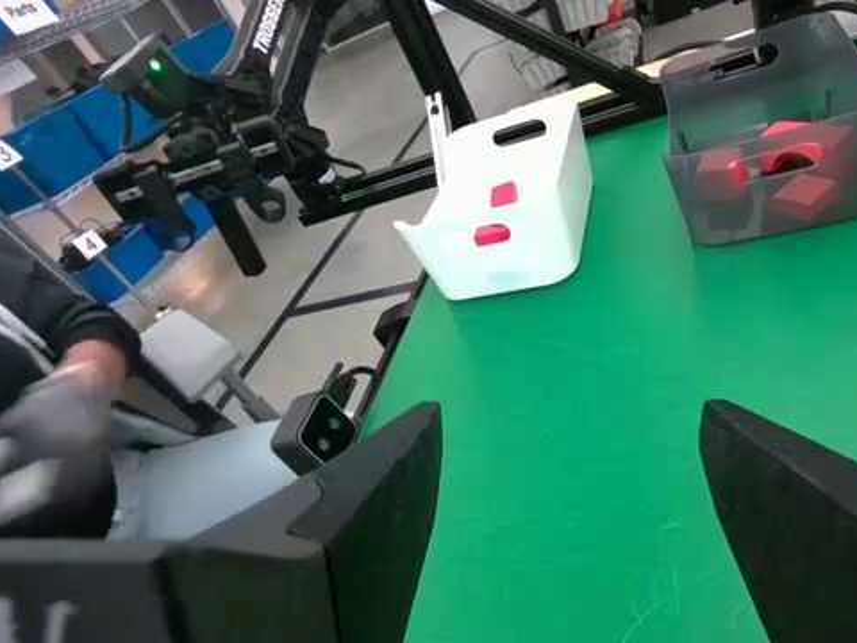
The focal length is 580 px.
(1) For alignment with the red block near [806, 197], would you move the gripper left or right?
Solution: Right, judging by the image.
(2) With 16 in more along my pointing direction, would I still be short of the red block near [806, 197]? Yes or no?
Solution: No
